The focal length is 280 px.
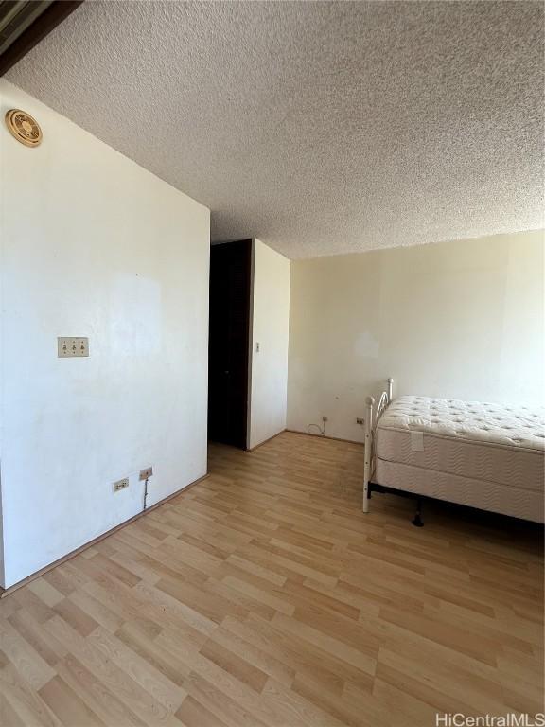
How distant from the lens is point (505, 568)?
164 centimetres

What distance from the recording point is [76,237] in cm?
156

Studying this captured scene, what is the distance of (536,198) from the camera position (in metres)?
2.14

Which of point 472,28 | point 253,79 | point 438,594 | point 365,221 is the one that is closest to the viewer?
point 472,28

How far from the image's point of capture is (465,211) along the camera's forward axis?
93.6 inches

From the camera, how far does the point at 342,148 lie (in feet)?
5.32

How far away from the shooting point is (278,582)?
1497 millimetres

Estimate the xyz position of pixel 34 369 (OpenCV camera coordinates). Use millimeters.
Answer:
(-1228, 32, 1425)

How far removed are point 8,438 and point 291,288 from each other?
11.4 feet

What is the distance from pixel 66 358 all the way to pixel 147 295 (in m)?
0.67

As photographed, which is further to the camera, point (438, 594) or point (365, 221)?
point (365, 221)

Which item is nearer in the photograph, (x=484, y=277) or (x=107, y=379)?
(x=107, y=379)

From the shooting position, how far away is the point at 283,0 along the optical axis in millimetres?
933

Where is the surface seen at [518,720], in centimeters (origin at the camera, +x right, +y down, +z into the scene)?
(85, 123, 95)

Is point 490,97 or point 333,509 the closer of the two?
point 490,97

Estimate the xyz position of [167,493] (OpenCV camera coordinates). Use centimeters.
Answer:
(-86, 107, 226)

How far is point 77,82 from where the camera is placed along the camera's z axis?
127 centimetres

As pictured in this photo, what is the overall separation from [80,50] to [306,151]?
1.12m

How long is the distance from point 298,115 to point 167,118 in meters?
0.68

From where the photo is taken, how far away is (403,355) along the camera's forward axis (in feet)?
11.1

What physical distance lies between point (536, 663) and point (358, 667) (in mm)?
730

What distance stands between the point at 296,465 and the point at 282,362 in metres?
1.50

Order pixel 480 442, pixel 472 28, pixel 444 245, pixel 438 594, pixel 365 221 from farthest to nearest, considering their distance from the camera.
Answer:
1. pixel 444 245
2. pixel 365 221
3. pixel 480 442
4. pixel 438 594
5. pixel 472 28
